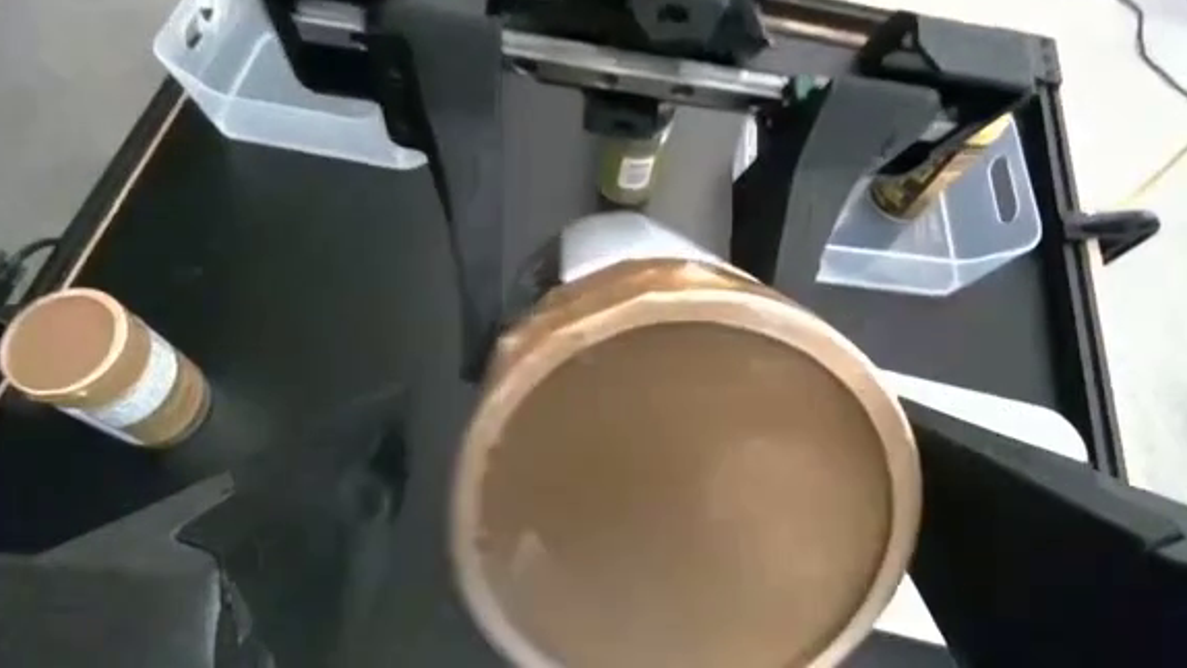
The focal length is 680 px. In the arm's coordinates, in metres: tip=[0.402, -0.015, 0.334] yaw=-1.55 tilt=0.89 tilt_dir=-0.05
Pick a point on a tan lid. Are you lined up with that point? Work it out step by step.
Tan lid: pixel (687, 493)
Going straight down, the gripper lands at: (644, 414)
Offset right in the image ≈ 0.001 m
Offset up in the image ≈ -0.018 m
Image right, in the arm's axes = (cos(yaw), sin(yaw)) = (cos(-1.55), sin(-1.55)) = (0.021, -1.000)
Image up, in the arm's axes = (-sin(yaw), cos(yaw)) = (1.000, 0.021)
Move = offset right · image right + offset up · image up = 0.001 · (0.021, -1.000) + (-0.018) · (1.000, 0.021) = (-0.018, -0.001) m
New position = tip + move = (0.402, -0.015) + (-0.018, -0.001) = (0.384, -0.016) m
Length of the move = √((-0.018)² + (-0.001)²) = 0.018 m
Lined up (within 0.02 m)? 0.018 < 0.02, so yes
